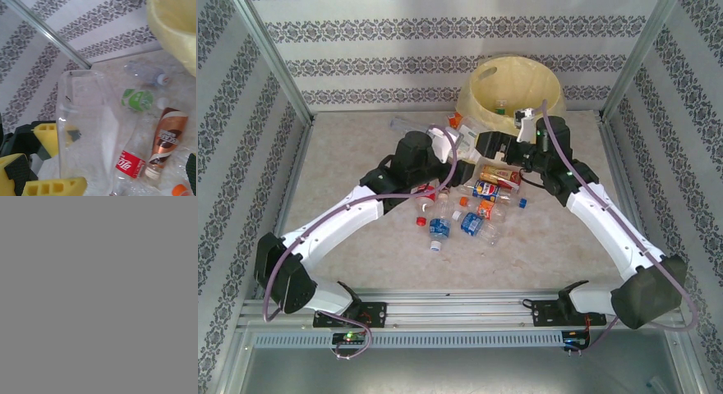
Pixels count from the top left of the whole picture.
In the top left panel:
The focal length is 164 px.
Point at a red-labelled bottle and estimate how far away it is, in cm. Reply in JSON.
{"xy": [130, 165], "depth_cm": 37.7}
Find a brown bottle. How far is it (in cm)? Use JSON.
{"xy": [167, 140], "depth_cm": 35.4}
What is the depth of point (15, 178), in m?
0.081
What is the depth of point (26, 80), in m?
0.721
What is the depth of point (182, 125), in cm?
36.2
